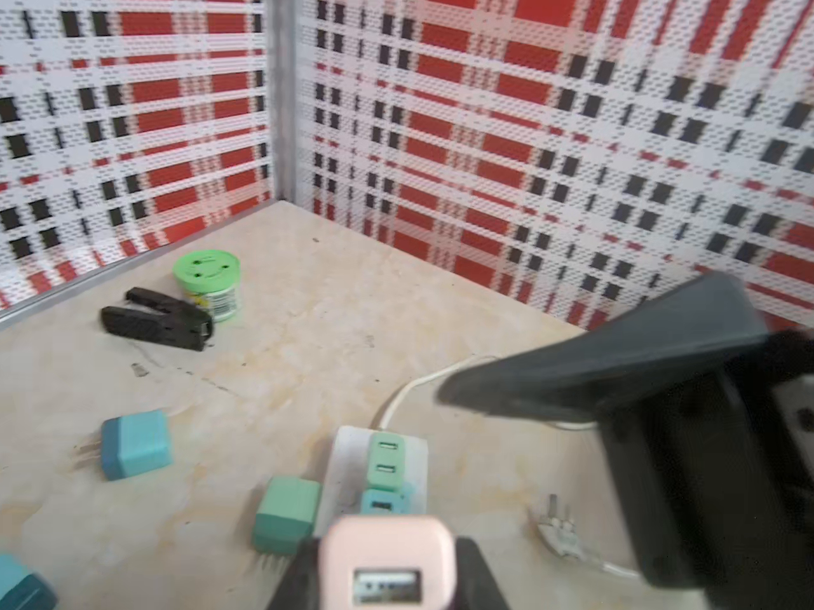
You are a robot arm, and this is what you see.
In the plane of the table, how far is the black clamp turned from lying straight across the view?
around 5 degrees
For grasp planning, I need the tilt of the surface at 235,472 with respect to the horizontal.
around 0 degrees
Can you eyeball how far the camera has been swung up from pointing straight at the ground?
around 55 degrees
